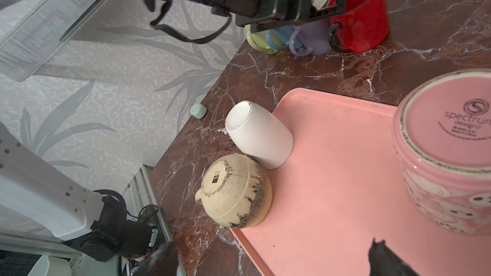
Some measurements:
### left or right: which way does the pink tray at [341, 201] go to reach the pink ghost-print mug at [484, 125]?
right

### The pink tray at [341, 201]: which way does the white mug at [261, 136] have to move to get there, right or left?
right

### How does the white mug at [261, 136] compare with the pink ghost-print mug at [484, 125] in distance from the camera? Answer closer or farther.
farther

